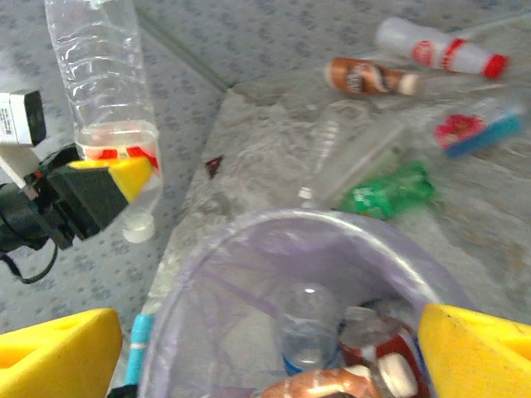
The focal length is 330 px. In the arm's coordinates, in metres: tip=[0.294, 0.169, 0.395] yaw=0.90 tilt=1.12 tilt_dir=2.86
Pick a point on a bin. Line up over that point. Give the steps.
Bin: at (212, 346)
Going straight down, the gripper lands at: (490, 370)
Gap right in the picture ~ -0.186 m
Gap up in the picture ~ 0.022 m
Picture right, in the arm's axes = (cos(yaw), sin(yaw)) = (cos(0.90), sin(0.90)) = (0.622, 0.783)
Picture up, in the arm's axes = (-sin(yaw), cos(yaw)) = (-0.783, 0.622)
Move = gap right * picture right + gap up * picture up = -0.186 * (0.622, 0.783) + 0.022 * (-0.783, 0.622) = (-0.133, -0.132) m
Target = tip + move = (0.294, 0.169) + (-0.133, -0.132) = (0.161, 0.037) m
Length of the move = sqrt((-0.133)**2 + (-0.132)**2) = 0.187 m
Lined up before the move (within 0.02 m)? 0.187 >= 0.02, so no
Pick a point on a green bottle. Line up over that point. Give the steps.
Green bottle: at (380, 198)
Going straight down, the gripper lands at: (490, 370)
Gap right in the picture ~ -0.055 m
Gap up in the picture ~ 0.211 m
Picture right, in the arm's axes = (cos(yaw), sin(yaw)) = (cos(0.90), sin(0.90)) = (0.622, 0.783)
Picture up, in the arm's axes = (-sin(yaw), cos(yaw)) = (-0.783, 0.622)
Move = gap right * picture right + gap up * picture up = -0.055 * (0.622, 0.783) + 0.211 * (-0.783, 0.622) = (-0.199, 0.088) m
Target = tip + move = (0.294, 0.169) + (-0.199, 0.088) = (0.095, 0.257) m
Length of the move = sqrt((-0.199)**2 + 0.088**2) = 0.218 m
Lined up before the move (within 0.02 m)? 0.218 >= 0.02, so no
